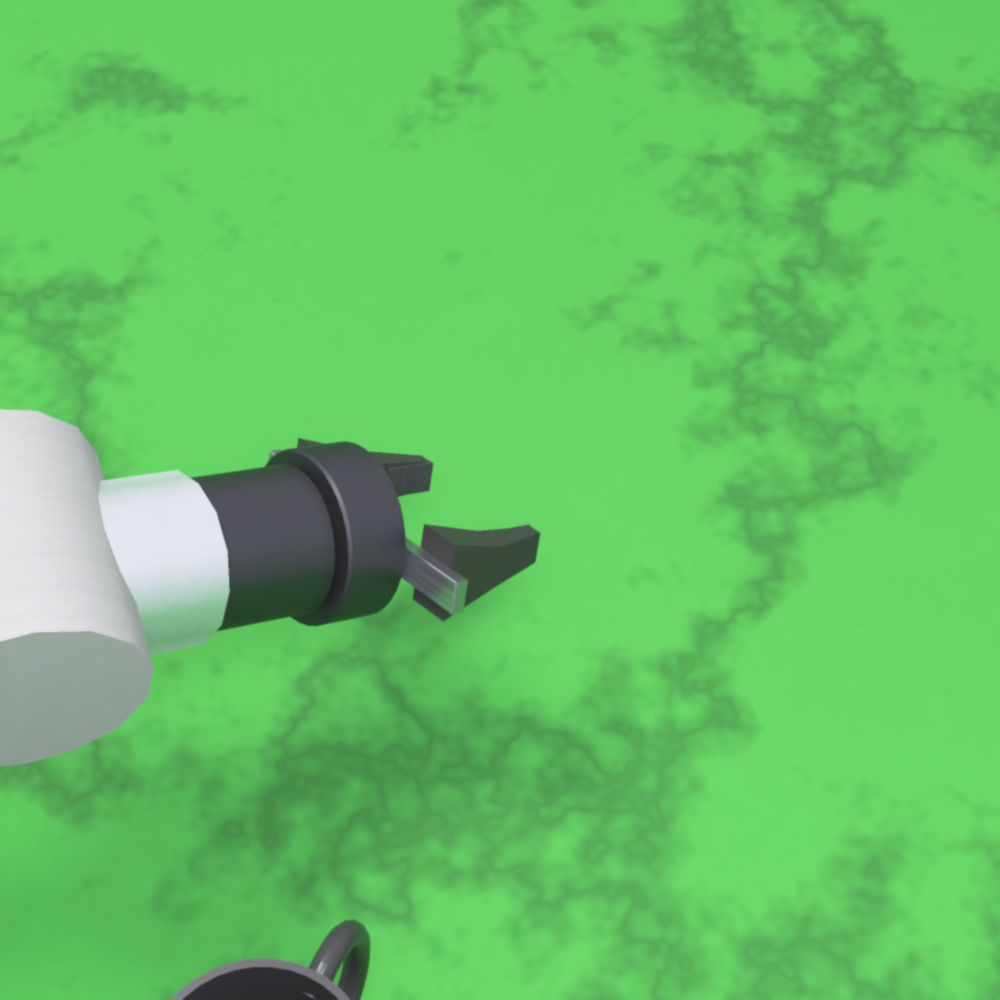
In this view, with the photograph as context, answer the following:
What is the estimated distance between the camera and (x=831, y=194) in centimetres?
105.7

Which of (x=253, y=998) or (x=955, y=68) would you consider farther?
(x=955, y=68)

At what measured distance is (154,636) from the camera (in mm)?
711

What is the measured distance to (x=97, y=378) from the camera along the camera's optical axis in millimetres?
983

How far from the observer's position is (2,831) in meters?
0.853

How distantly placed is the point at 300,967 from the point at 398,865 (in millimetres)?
143

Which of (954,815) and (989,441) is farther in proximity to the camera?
(989,441)

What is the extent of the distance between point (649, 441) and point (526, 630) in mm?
119

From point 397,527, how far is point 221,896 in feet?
0.611

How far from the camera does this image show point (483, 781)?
87.0cm

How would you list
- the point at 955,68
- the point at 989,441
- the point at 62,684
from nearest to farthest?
the point at 62,684 → the point at 989,441 → the point at 955,68

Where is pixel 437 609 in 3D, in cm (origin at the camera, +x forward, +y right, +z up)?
(76.6, -2.3, -4.1)

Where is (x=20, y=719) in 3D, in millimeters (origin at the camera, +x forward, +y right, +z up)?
(685, -159, -73)

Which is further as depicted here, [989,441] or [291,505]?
[989,441]

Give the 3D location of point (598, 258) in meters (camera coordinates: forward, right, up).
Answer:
(1.030, 0.049, 0.121)

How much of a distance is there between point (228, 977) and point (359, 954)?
0.067 metres

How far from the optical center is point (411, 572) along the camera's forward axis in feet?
2.511

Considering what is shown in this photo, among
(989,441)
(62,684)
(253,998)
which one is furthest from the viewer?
(989,441)

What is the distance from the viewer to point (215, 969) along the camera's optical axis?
70.7 cm

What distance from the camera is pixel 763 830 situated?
86.0cm

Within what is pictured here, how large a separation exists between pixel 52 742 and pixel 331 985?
0.415 feet

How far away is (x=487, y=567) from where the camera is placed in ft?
2.535

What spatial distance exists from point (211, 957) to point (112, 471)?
24.3cm
